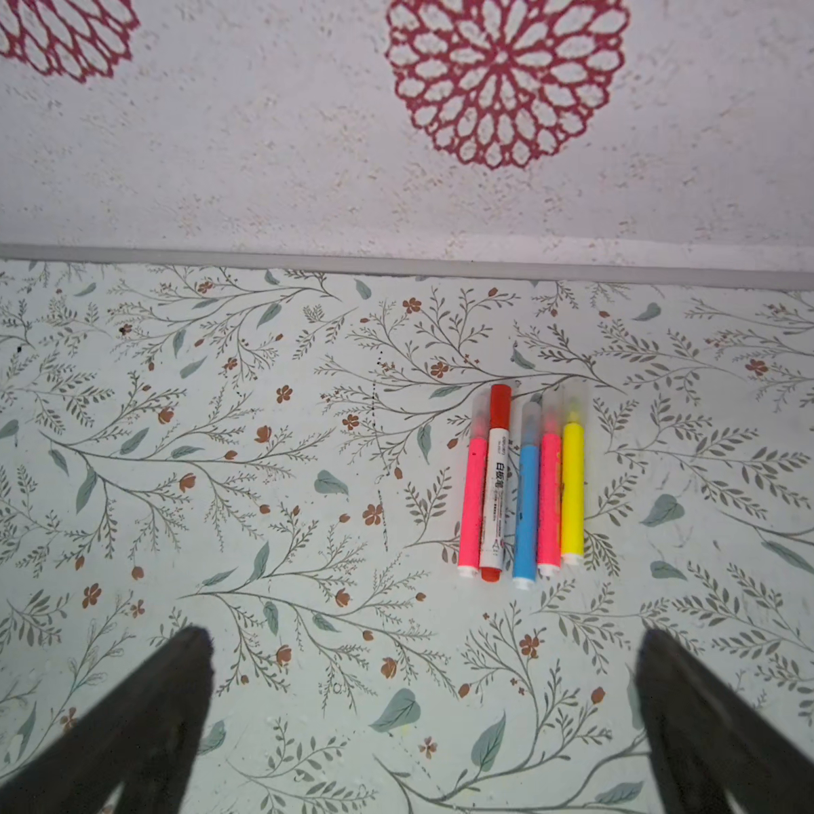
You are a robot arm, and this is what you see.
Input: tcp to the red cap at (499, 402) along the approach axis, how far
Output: 269 mm.
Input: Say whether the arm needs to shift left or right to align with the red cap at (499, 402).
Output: Right, that's it.
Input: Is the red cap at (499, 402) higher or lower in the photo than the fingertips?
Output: The red cap at (499, 402) is higher in the photo.
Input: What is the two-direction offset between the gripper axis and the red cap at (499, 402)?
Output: The gripper should go 65 mm to the right and 86 mm down.
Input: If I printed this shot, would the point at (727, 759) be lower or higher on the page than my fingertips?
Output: The point at (727, 759) is lower in the shot.
